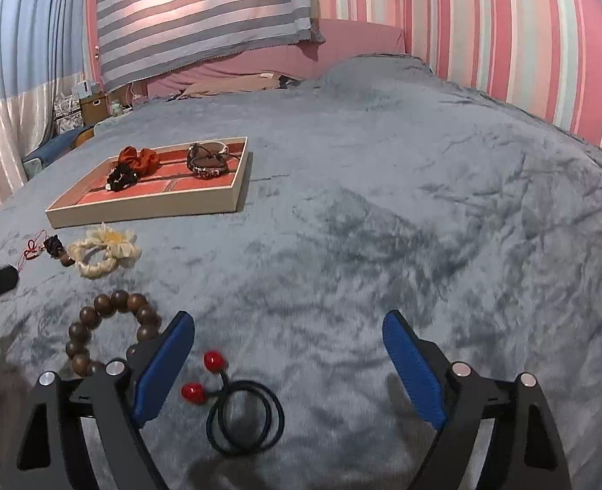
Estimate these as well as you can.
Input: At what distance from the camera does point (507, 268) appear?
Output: roughly 21.1 cm
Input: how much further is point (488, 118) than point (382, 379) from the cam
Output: roughly 22.4 cm
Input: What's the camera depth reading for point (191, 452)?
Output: roughly 11.8 cm
